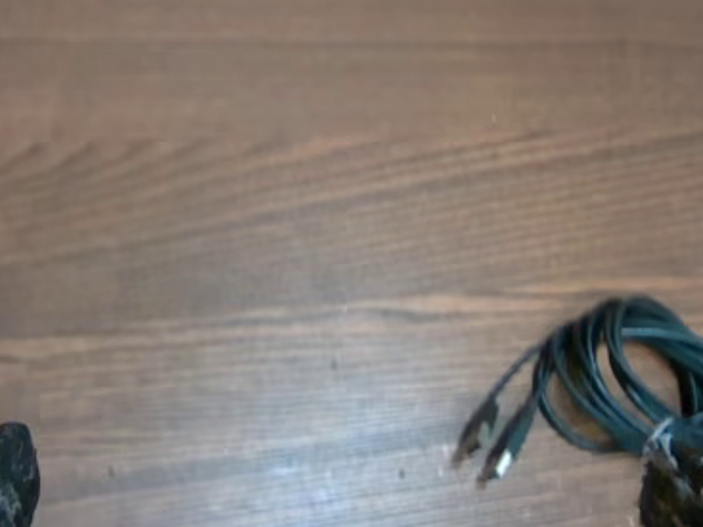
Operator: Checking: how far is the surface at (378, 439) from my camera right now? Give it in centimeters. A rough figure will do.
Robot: 31 cm
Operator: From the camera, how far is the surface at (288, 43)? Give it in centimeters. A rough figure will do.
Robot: 44 cm
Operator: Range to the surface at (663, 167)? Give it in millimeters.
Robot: 443 mm
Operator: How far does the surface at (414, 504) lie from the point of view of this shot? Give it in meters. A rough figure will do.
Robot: 0.29 m
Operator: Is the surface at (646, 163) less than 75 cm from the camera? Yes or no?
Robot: Yes
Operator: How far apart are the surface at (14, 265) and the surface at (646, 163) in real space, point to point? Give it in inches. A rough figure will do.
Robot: 16 in
